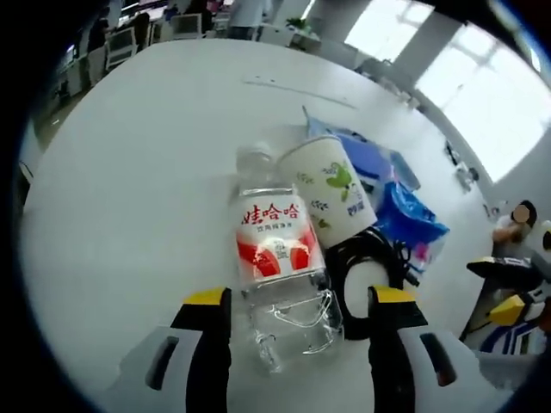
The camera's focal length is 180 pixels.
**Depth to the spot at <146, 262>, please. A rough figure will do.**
0.11 metres

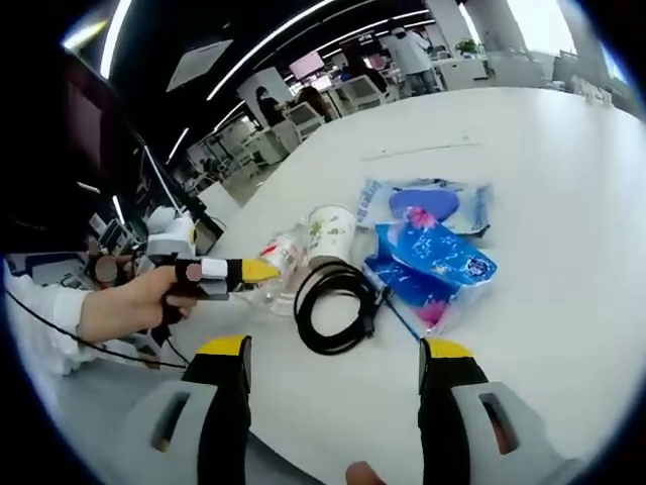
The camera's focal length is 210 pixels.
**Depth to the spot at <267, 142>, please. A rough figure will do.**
3.79 metres

